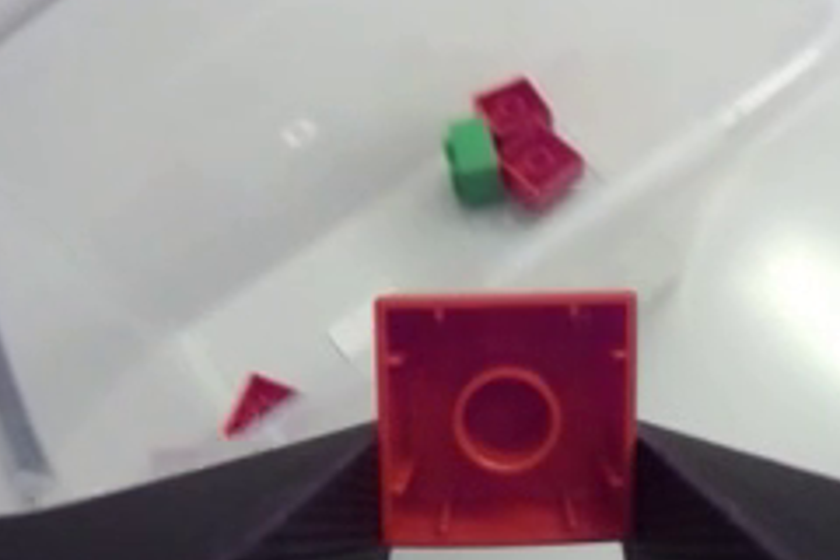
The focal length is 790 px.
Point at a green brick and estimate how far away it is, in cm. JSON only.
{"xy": [474, 159], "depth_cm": 37.7}
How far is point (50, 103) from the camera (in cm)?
25.8
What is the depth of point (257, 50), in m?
0.312
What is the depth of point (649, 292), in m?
0.375
